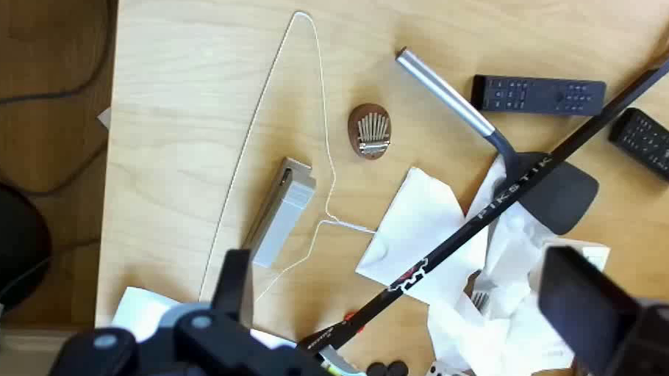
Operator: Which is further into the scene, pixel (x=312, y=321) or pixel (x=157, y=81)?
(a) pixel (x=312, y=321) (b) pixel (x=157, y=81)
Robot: a
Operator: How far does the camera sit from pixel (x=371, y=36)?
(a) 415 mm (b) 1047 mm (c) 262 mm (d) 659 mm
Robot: d
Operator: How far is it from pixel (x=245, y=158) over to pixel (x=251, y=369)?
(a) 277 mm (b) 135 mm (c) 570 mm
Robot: c
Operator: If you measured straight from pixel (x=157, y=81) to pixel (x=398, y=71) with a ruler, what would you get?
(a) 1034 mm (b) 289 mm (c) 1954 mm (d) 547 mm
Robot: b
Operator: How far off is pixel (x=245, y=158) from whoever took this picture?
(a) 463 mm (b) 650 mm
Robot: b
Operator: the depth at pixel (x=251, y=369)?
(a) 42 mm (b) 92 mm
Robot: b
